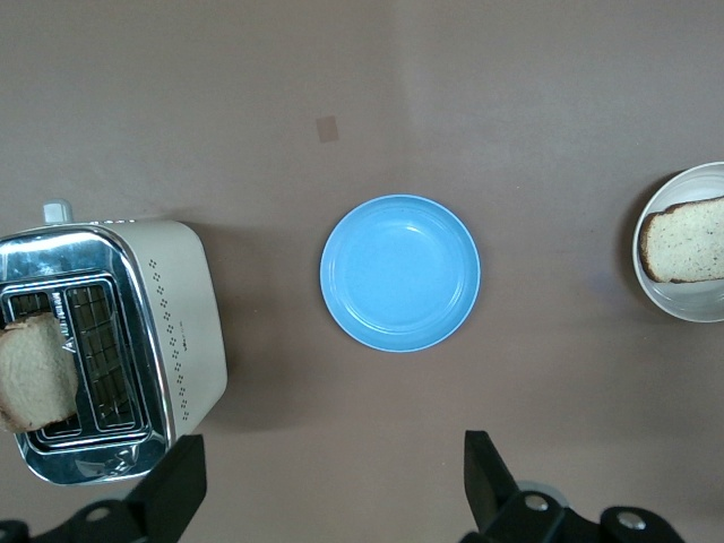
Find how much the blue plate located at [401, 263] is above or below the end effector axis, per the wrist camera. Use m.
0.044 meters up
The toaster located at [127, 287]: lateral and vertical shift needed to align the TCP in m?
0.204 meters to the left / 0.032 meters up
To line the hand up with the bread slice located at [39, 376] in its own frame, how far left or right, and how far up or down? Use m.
0.284 meters to the left / 0.048 meters down
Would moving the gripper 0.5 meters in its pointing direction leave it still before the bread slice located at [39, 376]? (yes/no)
No
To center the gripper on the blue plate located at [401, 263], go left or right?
Right
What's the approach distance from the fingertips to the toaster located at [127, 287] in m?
Approx. 0.230 meters
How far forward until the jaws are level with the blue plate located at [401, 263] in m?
Approx. 0.398 meters
